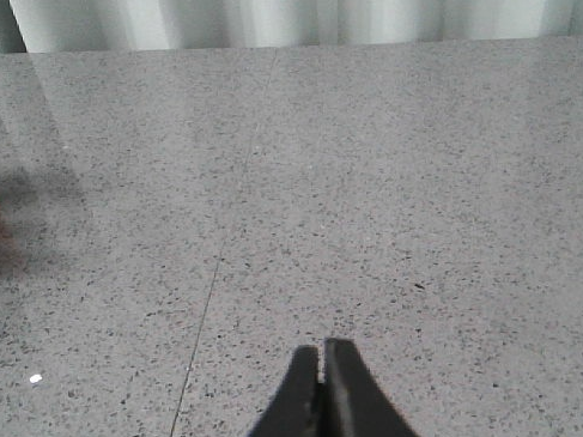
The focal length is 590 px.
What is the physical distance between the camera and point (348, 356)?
106 mm

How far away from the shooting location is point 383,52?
60.6 cm

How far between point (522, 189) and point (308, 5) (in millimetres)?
324

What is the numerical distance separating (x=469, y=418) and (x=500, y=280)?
0.316ft

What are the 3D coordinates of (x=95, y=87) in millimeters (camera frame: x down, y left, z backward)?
(-126, 190, -584)

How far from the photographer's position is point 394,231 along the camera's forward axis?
38.2 cm

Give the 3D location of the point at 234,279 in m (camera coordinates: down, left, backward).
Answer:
(0.037, 0.035, -0.358)

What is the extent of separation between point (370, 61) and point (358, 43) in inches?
2.38

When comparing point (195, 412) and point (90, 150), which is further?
point (90, 150)

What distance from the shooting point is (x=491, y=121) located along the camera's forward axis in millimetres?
482

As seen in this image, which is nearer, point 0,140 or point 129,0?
point 0,140

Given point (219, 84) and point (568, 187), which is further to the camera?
point (219, 84)

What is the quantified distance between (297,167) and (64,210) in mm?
171

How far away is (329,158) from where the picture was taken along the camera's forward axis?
1.500ft

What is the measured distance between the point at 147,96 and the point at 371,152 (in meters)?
0.233

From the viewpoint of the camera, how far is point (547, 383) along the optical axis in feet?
0.932

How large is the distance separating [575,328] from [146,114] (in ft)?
1.284

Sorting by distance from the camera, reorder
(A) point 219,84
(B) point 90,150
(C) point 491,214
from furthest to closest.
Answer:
(A) point 219,84 > (B) point 90,150 > (C) point 491,214

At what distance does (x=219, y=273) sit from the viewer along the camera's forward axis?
1.191ft

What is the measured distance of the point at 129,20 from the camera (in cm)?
65.2

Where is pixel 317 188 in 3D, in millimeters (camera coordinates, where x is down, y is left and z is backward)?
(-22, -19, -427)

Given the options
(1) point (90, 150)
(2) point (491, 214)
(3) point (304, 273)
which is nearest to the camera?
(3) point (304, 273)

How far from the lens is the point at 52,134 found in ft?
1.701
